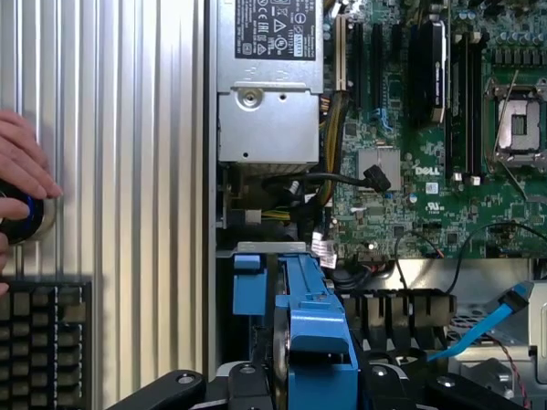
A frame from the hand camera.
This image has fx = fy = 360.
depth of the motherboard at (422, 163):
38.1 cm
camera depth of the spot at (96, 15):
38.5 cm
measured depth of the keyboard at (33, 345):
34.7 cm
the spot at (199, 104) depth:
39.2 cm
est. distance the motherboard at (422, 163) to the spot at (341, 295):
17.3 cm
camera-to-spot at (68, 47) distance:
38.4 cm
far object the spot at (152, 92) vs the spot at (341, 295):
the spot at (152, 92)
